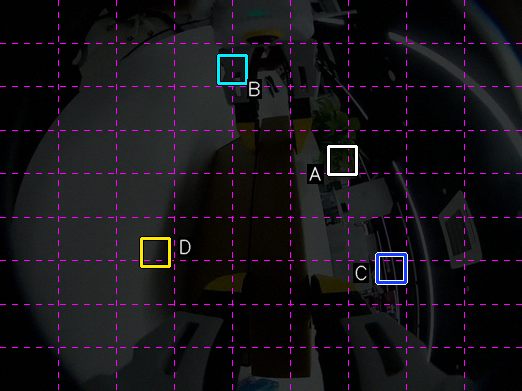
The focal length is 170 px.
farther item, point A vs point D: Point A
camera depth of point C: 4326 millimetres
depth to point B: 132 millimetres
